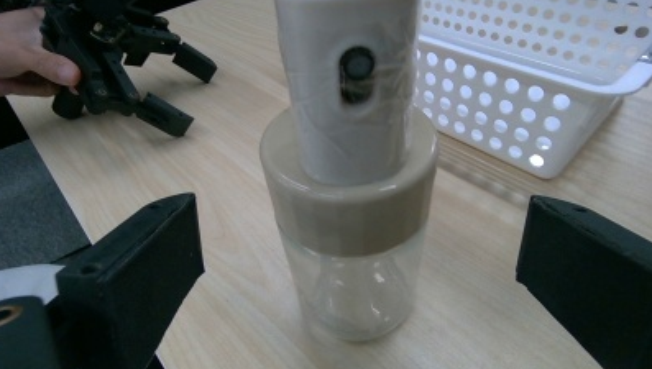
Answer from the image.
Operator: When you look at this photo, can you tell me which of the two, the surface at (460,164) or the surface at (155,66), is positioned farther away from the camera that took it?
Robot: The surface at (155,66)
Operator: ok so the surface at (555,53) and the surface at (114,56), which one is further away from the camera in this shot
Robot: The surface at (555,53)
Operator: Is the surface at (214,258) further back in the scene than the surface at (30,253)? (yes/no)
Robot: No
Operator: Would you say the surface at (462,245) sits under 40 centimetres away from the camera? (yes/no)
Robot: Yes
Operator: Distance, the surface at (114,56) to the surface at (460,164)? Use centimeters. Roughly is fine. Spell it out.
Robot: Twenty-eight centimetres
